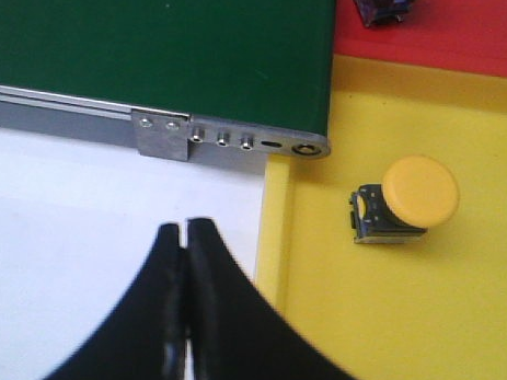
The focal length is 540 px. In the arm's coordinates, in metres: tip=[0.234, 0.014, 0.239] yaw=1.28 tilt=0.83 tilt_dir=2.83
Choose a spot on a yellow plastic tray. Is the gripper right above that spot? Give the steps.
Yellow plastic tray: pixel (404, 327)
Spot straight below the gripper: (191, 347)
Gap right in the image ≈ 0.126 m
Gap up in the image ≈ 0.008 m
Image right, in the arm's axes = (cos(yaw), sin(yaw)) = (cos(1.28), sin(1.28)) = (0.287, 0.958)
Image up, in the arm's axes = (-sin(yaw), cos(yaw)) = (-0.958, 0.287)
Move = gap right * image right + gap up * image up = 0.126 * (0.287, 0.958) + 0.008 * (-0.958, 0.287) = (0.028, 0.123) m
New position = tip + move = (0.234, 0.014) + (0.028, 0.123) = (0.262, 0.137) m
Length of the move = sqrt(0.028^2 + 0.123^2) = 0.126 m
Lined up (within 0.02 m)? 0.126 >= 0.02, so no
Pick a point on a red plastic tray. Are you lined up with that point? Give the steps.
Red plastic tray: pixel (481, 8)
Spot straight below the gripper: (191, 347)
Gap right in the image ≈ 0.225 m
Gap up in the image ≈ 0.231 m
Image right, in the arm's axes = (cos(yaw), sin(yaw)) = (cos(1.28), sin(1.28)) = (0.287, 0.958)
Image up, in the arm's axes = (-sin(yaw), cos(yaw)) = (-0.958, 0.287)
Move = gap right * image right + gap up * image up = 0.225 * (0.287, 0.958) + 0.231 * (-0.958, 0.287) = (-0.157, 0.282) m
New position = tip + move = (0.234, 0.014) + (-0.157, 0.282) = (0.077, 0.296) m
Length of the move = sqrt((-0.157)^2 + 0.282^2) = 0.323 m
Lined up (within 0.02 m)? 0.323 >= 0.02, so no
